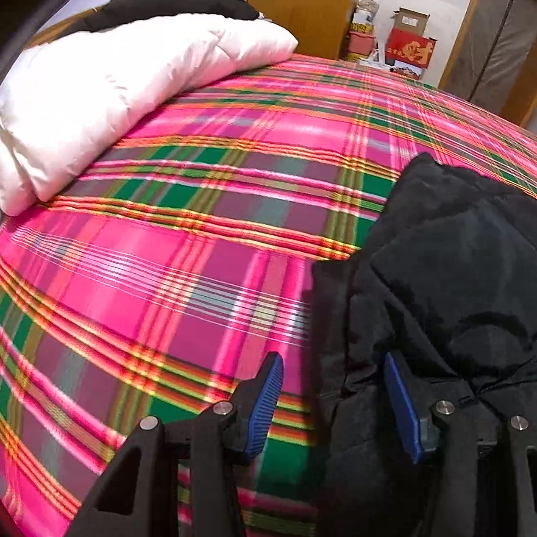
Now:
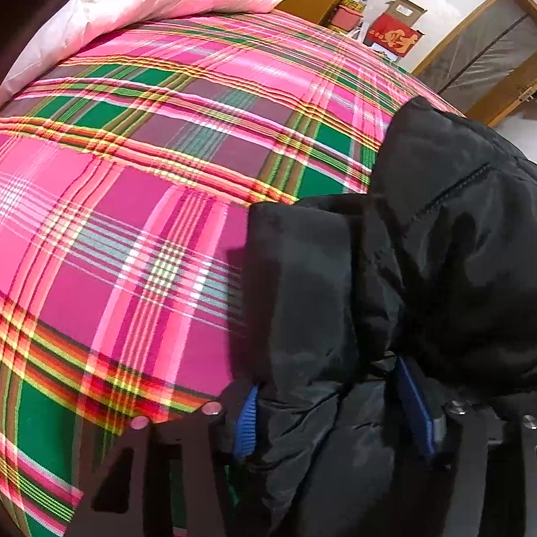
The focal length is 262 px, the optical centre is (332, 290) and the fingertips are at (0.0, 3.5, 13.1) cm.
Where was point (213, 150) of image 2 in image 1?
[283, 217]
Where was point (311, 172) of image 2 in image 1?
[363, 221]
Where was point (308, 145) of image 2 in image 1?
[357, 197]
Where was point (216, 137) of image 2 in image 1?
[283, 206]
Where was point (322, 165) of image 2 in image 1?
[371, 213]
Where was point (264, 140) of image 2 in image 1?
[321, 201]
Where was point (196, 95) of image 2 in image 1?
[255, 169]
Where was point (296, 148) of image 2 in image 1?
[348, 203]
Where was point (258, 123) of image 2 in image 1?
[313, 186]
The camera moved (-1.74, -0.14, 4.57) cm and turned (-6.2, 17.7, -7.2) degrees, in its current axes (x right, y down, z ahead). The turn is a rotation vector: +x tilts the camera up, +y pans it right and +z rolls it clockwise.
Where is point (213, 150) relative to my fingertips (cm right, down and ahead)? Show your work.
Same point in image 1: (283, 217)
Lens distortion: too large to triangulate
Estimated depth ≈ 14.2 cm
Right of the camera ≈ -7.9 cm
Down from the camera ≈ -9.3 cm
From the fingertips = (right, down, depth) − fingertips = (-7.9, -9.3, 14.2) − (0.0, 3.5, 13.1) = (-7.9, -12.8, 1.1) cm
Between the fingers? no
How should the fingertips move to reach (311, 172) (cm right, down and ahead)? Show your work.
Same point in image 1: (363, 221)
Lens distortion: too large to triangulate
Estimated depth ≈ 17.6 cm
Right of the camera ≈ -1.6 cm
Down from the camera ≈ -8.6 cm
From the fingertips = (right, down, depth) − fingertips = (-1.6, -8.6, 17.6) − (0.0, 3.5, 13.1) = (-1.6, -12.1, 4.5) cm
Between the fingers? no
